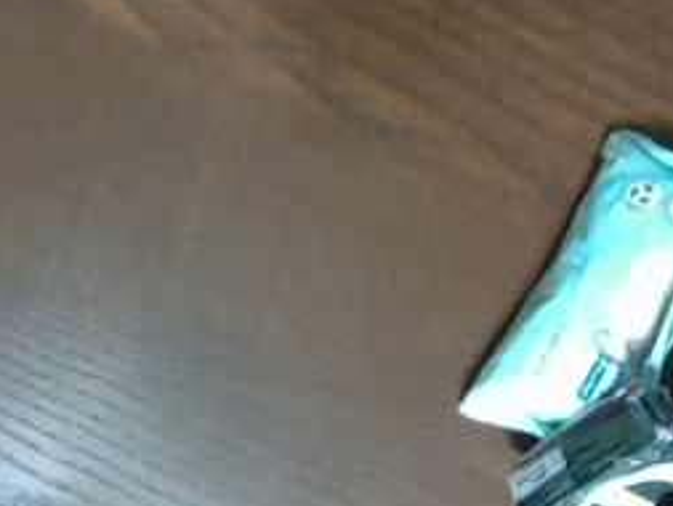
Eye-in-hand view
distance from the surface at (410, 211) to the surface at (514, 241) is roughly 4.3 cm
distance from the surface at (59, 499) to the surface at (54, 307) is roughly 7.7 cm
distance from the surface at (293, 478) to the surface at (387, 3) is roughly 19.0 cm
